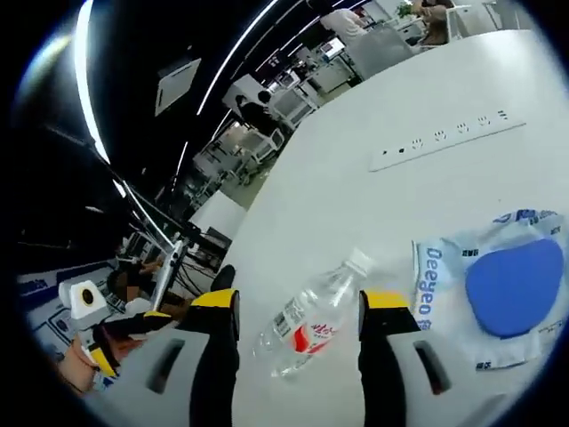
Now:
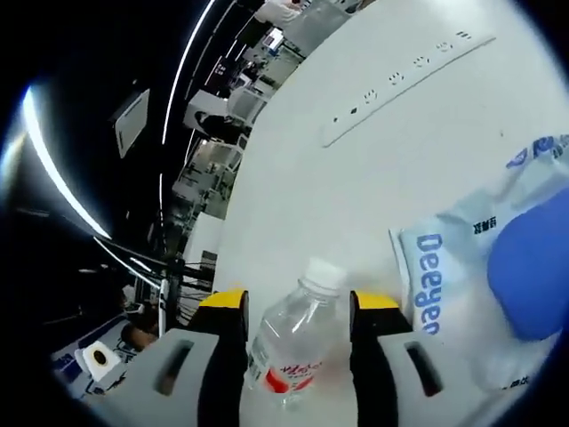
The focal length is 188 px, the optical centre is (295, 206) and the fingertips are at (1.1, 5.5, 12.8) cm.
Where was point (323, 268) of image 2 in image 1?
[360, 256]
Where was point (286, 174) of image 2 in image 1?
[328, 184]
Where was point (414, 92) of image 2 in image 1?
[451, 152]
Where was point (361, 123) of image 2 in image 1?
[405, 162]
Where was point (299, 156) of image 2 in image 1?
[344, 171]
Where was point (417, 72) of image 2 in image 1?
[457, 136]
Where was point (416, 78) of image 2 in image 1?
[455, 141]
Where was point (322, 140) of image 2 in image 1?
[369, 166]
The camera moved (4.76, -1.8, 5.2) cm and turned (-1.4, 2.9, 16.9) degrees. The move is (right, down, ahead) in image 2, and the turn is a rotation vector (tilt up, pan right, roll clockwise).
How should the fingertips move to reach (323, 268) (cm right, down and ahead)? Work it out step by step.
Same point in image 1: (360, 256)
Lens distortion: too large to triangulate
Estimated depth ≈ 12.0 cm
Right of the camera ≈ 1.9 cm
Down from the camera ≈ 4.1 cm
Offset = (right, down, depth) − fingertips = (1.9, 4.1, 12.0) − (1.1, 5.5, 12.8) = (0.8, -1.4, -0.8) cm
If I closed now, would that point be between the fingertips? maybe
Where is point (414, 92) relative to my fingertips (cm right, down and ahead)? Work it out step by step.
Same point in image 1: (451, 152)
Lens distortion: too large to triangulate
Estimated depth ≈ 13.5 cm
Right of the camera ≈ 12.2 cm
Down from the camera ≈ -11.7 cm
Offset = (right, down, depth) − fingertips = (12.2, -11.7, 13.5) − (1.1, 5.5, 12.8) = (11.1, -17.2, 0.7) cm
If I closed now, would that point be between the fingertips? no
